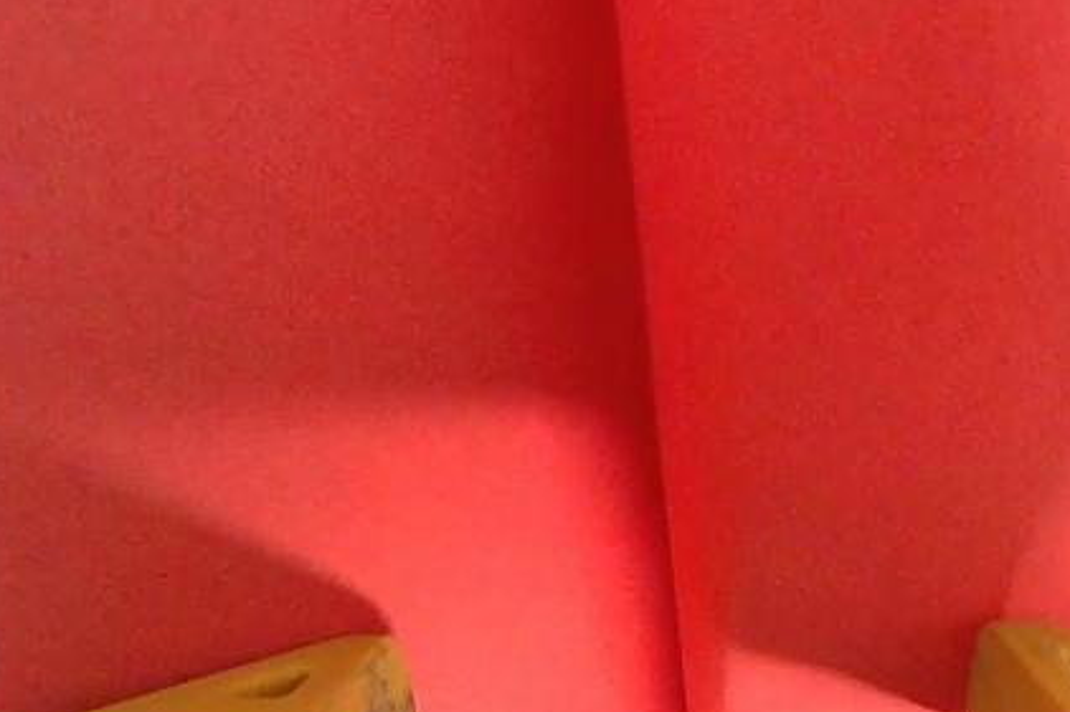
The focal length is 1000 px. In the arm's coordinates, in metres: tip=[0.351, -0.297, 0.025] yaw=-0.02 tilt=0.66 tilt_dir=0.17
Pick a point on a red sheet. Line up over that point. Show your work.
Red sheet: at (315, 302)
Going straight down, the gripper lands at: (612, 613)
Gap right in the image ≈ -0.025 m
Gap up in the image ≈ 0.039 m
Image right, in the arm's axes = (cos(yaw), sin(yaw)) = (cos(-0.02), sin(-0.02)) = (1.000, -0.020)
Image up, in the arm's axes = (-sin(yaw), cos(yaw)) = (0.020, 1.000)
Move = gap right × image right + gap up × image up = -0.025 × (1.000, -0.020) + 0.039 × (0.020, 1.000) = (-0.024, 0.040) m
Target = tip + move = (0.351, -0.297) + (-0.024, 0.040) = (0.327, -0.257) m
Distance to move = √((-0.024)² + 0.040²) = 0.047 m
Lined up before the move (within 0.02 m)? 0.047 ≥ 0.02, so no
